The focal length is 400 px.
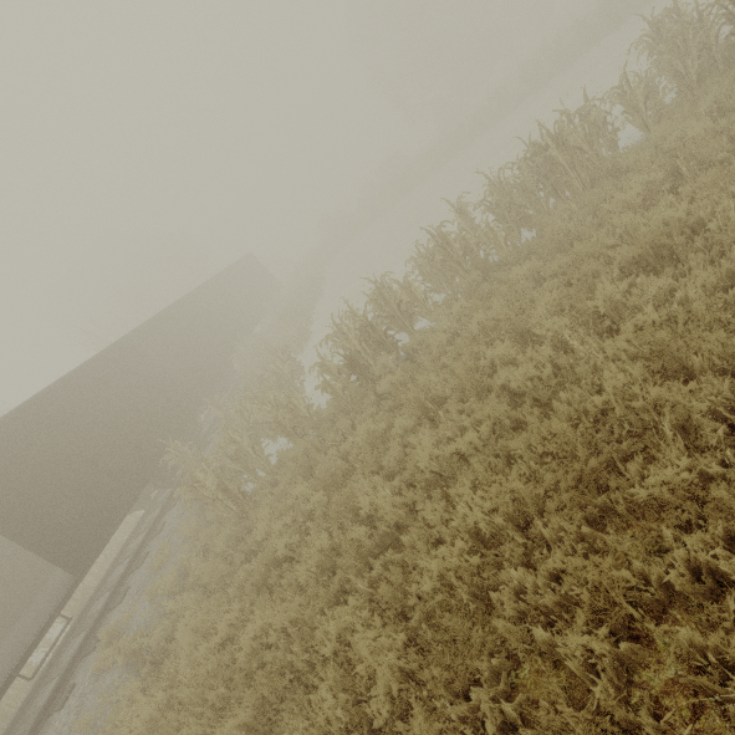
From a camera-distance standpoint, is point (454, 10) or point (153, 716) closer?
point (153, 716)

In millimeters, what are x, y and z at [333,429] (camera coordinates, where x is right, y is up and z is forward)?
(-769, -1411, 8962)

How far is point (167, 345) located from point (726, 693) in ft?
56.8

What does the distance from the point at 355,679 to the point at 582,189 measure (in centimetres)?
981

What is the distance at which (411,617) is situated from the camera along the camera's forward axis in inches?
169

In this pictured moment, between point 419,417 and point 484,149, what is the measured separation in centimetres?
2401

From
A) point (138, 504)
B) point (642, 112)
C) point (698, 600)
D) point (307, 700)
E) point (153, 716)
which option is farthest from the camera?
point (138, 504)

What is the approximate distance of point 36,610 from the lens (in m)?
8.83

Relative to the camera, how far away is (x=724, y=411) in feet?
11.8

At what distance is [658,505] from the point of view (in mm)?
3570

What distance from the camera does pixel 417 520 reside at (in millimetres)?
5378

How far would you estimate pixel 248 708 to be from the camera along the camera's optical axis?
4.49 meters

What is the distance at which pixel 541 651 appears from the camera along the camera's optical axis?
3.36 metres

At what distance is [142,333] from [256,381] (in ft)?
16.2

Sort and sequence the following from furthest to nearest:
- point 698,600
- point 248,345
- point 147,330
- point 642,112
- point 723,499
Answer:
point 248,345 → point 147,330 → point 642,112 → point 723,499 → point 698,600

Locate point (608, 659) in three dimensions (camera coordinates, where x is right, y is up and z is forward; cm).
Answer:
(171, -208, 283)

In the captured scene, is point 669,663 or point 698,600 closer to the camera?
point 669,663

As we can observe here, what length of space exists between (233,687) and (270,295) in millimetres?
26713

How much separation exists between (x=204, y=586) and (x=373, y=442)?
4.97 m

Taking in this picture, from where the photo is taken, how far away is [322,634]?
14.8ft

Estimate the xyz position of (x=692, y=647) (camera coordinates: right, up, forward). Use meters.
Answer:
(2.13, -1.84, 2.63)

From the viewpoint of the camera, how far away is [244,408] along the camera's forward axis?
1166 centimetres

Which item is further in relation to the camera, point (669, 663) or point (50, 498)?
point (50, 498)
